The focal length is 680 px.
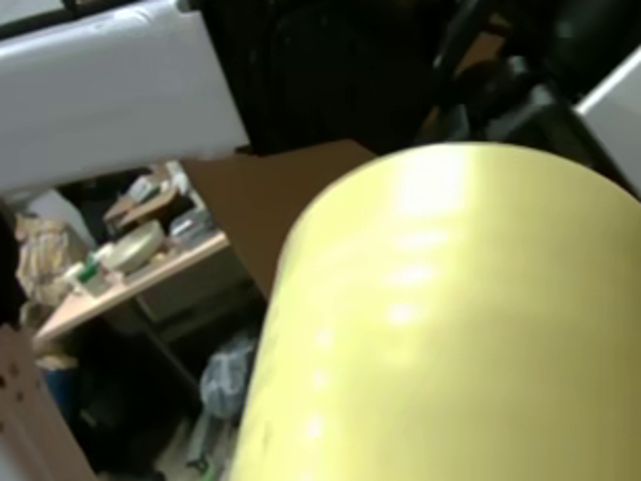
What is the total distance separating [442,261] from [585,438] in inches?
1.05

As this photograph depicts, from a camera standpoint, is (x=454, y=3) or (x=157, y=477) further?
(x=157, y=477)

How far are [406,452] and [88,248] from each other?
2.625m

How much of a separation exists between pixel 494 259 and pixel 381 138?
0.500 ft

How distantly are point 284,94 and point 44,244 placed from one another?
2.493 meters

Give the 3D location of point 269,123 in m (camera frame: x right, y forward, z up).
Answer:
(-0.016, 0.240, 0.040)

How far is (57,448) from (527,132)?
348 mm

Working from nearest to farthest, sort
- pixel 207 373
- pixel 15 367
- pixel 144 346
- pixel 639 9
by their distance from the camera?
pixel 639 9 < pixel 15 367 < pixel 207 373 < pixel 144 346

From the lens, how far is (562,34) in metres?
0.207

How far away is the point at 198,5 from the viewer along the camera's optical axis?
0.229 metres

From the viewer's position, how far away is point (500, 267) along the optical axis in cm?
8.0

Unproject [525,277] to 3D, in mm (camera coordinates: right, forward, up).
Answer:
(25, 79, -4)

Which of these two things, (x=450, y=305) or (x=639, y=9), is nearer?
(x=450, y=305)

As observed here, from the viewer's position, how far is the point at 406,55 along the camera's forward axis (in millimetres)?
216

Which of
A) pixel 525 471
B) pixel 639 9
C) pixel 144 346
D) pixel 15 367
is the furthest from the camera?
pixel 144 346

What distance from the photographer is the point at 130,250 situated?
2.279 meters

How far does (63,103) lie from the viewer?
259 mm

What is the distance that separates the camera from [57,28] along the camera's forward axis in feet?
0.841

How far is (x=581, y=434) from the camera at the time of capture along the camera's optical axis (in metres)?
0.069

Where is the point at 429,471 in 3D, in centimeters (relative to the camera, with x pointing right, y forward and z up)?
(1.1, 6.9, -2.4)

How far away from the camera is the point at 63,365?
250.0cm

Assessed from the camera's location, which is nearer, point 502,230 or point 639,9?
point 502,230
